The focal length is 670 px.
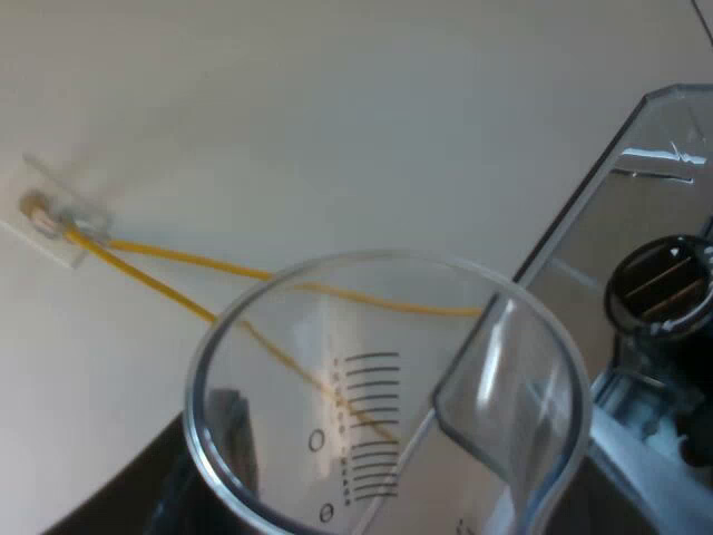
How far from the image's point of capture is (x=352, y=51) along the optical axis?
2.953ft

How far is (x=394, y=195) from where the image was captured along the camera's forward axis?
94.9 cm

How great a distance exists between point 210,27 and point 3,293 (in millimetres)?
412

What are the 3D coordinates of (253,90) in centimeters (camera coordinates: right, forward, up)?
(-14.5, 87.9, 25.1)

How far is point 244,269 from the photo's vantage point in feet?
3.00

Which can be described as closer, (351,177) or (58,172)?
(58,172)

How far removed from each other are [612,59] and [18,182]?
78.3 centimetres

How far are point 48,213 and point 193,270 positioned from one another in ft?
0.60

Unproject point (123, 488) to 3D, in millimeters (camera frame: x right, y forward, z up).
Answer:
(-29, 82, -25)

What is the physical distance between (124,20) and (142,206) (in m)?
0.22

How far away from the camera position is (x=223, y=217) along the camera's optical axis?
2.944 ft

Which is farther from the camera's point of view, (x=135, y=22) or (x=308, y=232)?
(x=308, y=232)

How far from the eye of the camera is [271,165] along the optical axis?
905mm

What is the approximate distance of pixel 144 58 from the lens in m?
0.84

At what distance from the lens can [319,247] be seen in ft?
3.08

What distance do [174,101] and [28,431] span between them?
45.2 cm

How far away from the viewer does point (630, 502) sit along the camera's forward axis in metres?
0.08

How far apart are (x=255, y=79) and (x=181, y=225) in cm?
21.2

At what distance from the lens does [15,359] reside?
834 millimetres

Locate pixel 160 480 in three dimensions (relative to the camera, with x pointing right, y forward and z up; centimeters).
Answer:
(-2.6, 8.6, -2.5)
